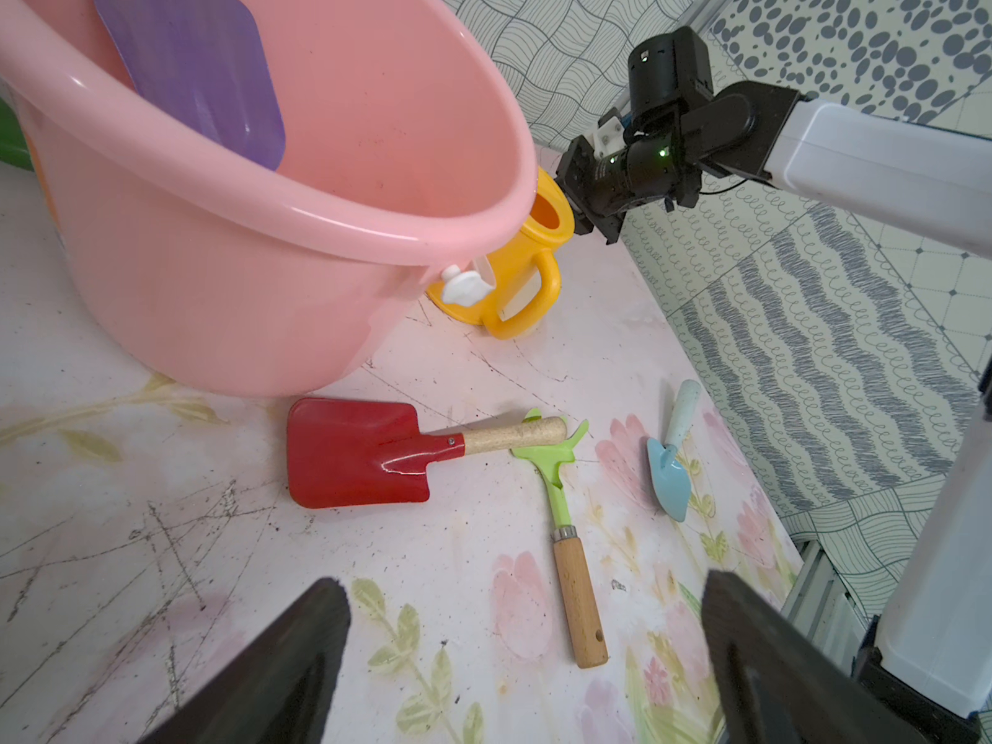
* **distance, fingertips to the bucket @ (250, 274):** 14 centimeters
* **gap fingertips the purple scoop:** 29 centimeters
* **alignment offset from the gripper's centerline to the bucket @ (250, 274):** 10 centimeters to the left, then 5 centimeters up
